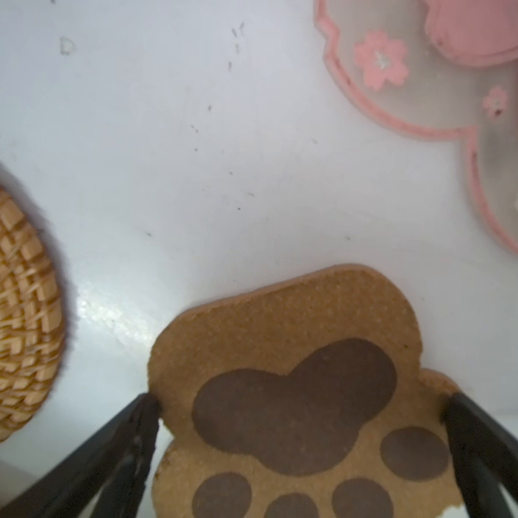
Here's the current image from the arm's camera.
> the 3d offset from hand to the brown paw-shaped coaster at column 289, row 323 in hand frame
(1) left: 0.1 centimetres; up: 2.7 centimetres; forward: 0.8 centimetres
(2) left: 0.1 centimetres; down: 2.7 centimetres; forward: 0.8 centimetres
1
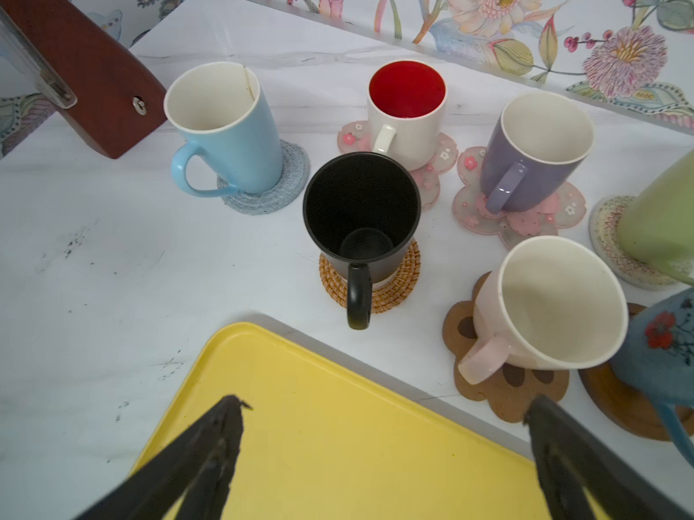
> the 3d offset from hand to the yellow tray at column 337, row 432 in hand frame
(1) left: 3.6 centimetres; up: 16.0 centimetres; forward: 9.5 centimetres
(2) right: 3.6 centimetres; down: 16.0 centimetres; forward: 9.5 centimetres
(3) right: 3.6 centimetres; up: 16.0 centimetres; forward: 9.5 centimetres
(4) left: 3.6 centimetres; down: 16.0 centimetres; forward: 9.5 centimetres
4
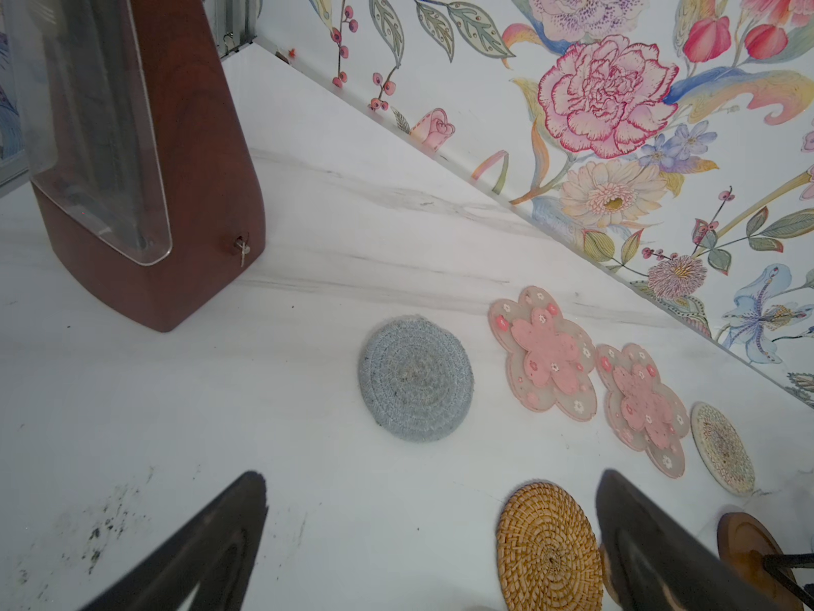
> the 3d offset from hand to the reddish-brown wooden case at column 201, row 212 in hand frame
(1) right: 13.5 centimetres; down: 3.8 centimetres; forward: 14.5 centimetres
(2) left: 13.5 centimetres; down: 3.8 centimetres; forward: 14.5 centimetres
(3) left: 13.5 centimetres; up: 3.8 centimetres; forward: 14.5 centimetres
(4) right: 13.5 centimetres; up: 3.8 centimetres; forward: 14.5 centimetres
3
